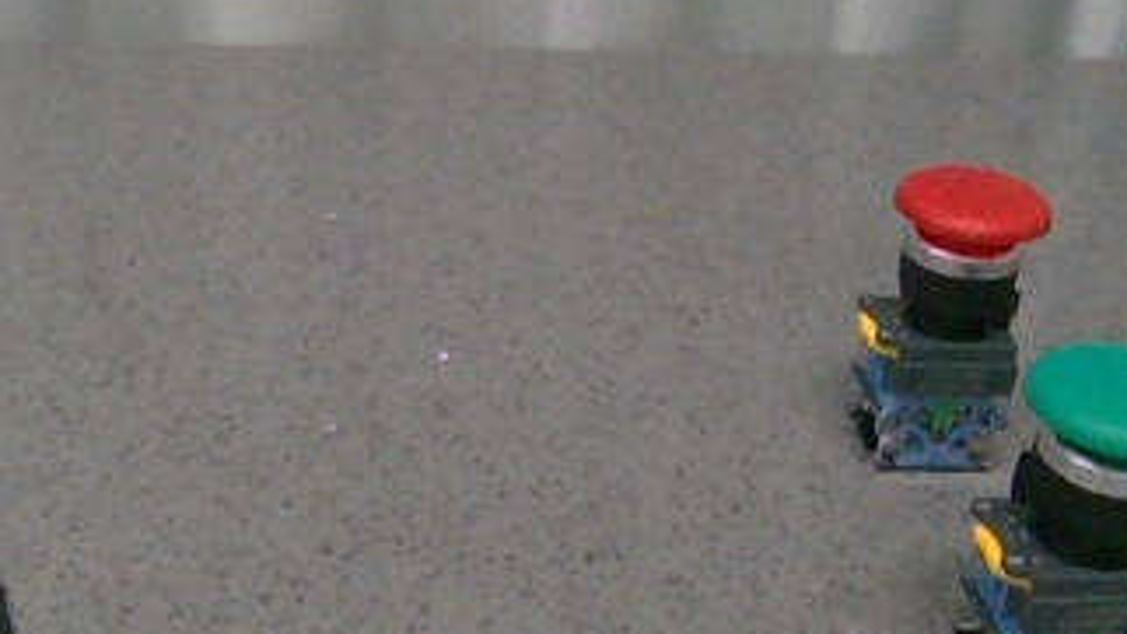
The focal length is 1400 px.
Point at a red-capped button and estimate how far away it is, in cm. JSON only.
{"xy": [967, 208], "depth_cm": 34.6}
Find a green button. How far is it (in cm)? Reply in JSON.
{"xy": [1114, 401], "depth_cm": 27.2}
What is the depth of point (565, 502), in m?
0.363
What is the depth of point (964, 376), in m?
0.363
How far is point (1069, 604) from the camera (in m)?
0.282
